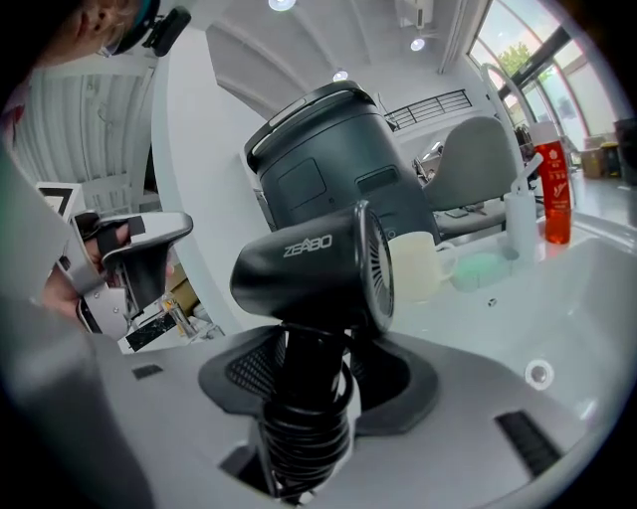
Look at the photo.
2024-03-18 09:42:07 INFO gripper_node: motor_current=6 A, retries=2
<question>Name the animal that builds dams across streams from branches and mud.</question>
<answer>The beaver</answer>
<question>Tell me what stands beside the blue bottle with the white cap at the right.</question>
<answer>That bottle is red, not blue; a white pump bottle is beside it.</answer>
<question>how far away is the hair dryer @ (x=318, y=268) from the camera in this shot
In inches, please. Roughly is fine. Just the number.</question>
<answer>3</answer>
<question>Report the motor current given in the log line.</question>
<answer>6 A</answer>
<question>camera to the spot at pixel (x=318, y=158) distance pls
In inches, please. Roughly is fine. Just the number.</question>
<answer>16</answer>
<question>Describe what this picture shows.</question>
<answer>A wide-angle view shows a black appliance with a coiled cord in front of a white basin, with bottles, a chair and large windows behind and part of a person at the left.</answer>
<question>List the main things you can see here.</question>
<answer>Hair dryer, sink, mug, bottles, chair, windows, person</answer>
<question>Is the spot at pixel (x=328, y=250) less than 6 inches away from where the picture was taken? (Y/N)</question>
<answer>Y.</answer>
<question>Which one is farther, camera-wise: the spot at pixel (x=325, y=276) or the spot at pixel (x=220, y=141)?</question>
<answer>spot at pixel (x=220, y=141)</answer>
